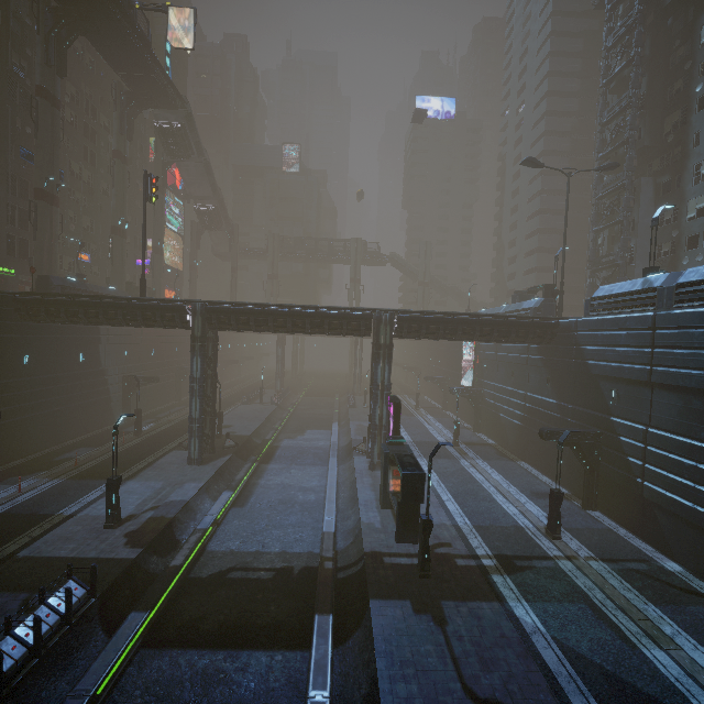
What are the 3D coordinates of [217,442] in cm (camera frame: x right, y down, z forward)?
(-1218, 820, 3181)

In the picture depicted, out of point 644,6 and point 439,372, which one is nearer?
point 644,6

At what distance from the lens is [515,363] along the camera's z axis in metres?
32.4

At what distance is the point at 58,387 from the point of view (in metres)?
29.2

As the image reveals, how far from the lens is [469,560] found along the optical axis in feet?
52.9

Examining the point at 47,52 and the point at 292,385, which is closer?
the point at 47,52

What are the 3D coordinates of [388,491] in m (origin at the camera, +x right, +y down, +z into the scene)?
(2.16, 8.17, 20.66)

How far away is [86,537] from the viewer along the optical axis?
1659 centimetres

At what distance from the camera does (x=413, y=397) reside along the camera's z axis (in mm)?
62406

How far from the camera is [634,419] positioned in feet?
63.6

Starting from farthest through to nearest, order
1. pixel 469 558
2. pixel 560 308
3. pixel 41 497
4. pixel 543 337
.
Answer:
pixel 560 308, pixel 543 337, pixel 41 497, pixel 469 558

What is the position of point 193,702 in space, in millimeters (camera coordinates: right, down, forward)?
(-4717, 10396, 10445)

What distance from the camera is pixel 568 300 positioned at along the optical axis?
55.8 metres

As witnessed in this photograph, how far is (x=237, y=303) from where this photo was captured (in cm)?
2438

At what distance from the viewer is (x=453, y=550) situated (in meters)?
16.8

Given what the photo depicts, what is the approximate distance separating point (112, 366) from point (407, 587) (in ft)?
118

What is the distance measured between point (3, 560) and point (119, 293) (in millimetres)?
29536

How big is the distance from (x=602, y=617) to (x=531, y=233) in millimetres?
57534

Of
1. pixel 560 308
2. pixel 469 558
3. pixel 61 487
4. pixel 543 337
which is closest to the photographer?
pixel 469 558

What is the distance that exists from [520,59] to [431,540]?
82327mm

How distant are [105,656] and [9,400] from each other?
22.3m

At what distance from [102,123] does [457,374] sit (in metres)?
60.3
